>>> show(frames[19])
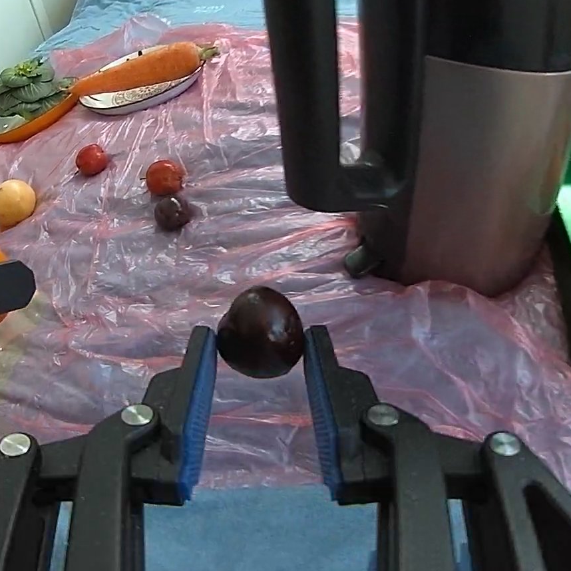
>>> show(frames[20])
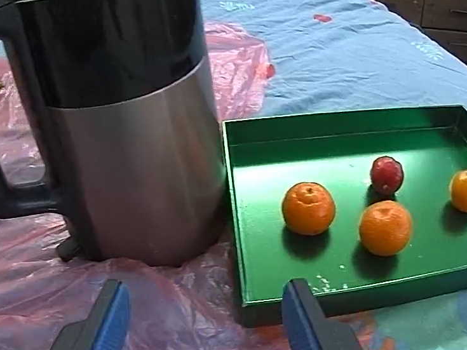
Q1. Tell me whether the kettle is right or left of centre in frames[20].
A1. left

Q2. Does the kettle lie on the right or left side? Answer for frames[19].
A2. right

